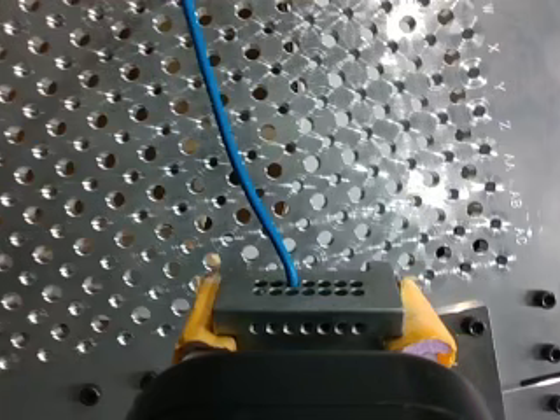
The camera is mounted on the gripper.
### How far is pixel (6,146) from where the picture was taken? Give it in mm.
About 263 millimetres

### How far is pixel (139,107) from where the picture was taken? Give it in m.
About 0.266 metres

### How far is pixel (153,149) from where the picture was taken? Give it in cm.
About 27.0 centimetres

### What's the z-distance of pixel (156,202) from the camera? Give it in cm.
About 26.8 centimetres

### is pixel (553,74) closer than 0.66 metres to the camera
Yes

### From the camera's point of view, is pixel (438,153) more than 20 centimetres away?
Yes

